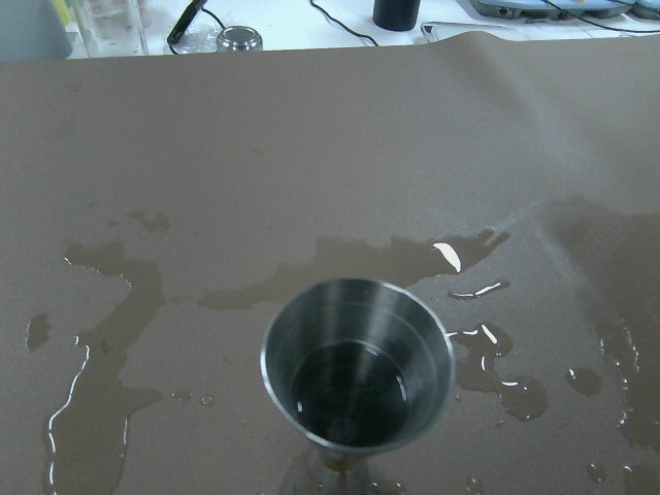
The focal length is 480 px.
| the spot at pixel (140, 375) or the spot at pixel (109, 174) farther away | the spot at pixel (109, 174) |
| the spot at pixel (218, 143) depth estimate | 35.9 cm |
| distance from camera to the spot at pixel (151, 102) | 38.9 cm |
| measured depth of the spot at pixel (197, 105) | 39.0 cm |
| camera depth of the spot at pixel (486, 388) | 24.1 cm |
| estimated depth of the spot at pixel (468, 34) | 49.3 cm |
| spatial distance the spot at pixel (486, 388) to the spot at pixel (197, 105) | 30.3 cm |
